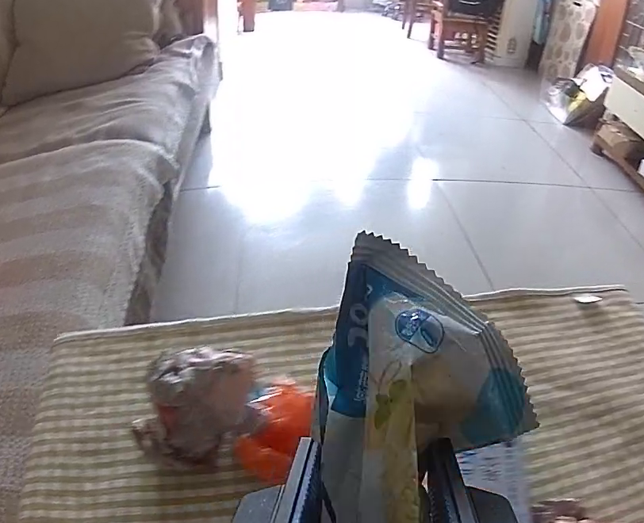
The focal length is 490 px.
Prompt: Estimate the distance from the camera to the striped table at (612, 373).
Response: 0.34 meters

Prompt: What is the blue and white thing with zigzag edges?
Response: It is a plastic food or snack packet.

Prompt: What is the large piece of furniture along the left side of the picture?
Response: It is a sofa with a striped fabric cover.

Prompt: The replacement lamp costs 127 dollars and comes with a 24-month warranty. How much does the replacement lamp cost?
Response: 127 dollars

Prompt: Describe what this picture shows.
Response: A gripper holds a snack packet above a checked cloth with some crumpled wrappers on it, in a bright room with a sofa and a shiny tiled floor.

